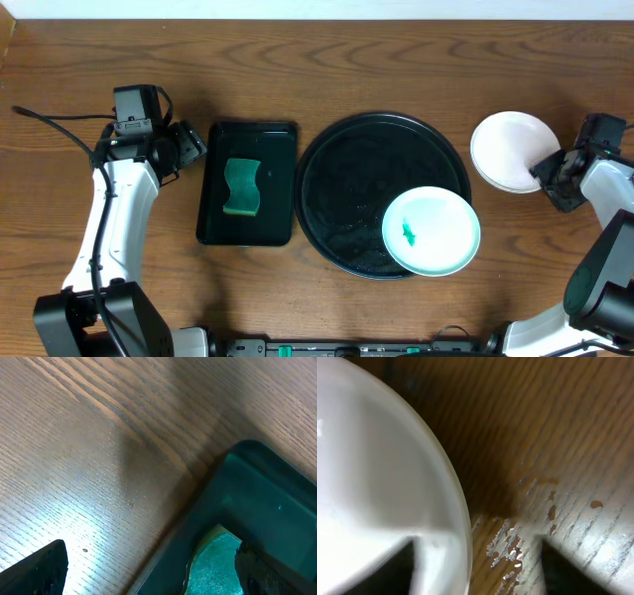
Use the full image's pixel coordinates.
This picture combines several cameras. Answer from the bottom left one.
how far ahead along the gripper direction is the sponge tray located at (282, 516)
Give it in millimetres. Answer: It's 121 mm.
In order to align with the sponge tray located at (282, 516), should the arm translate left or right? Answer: right
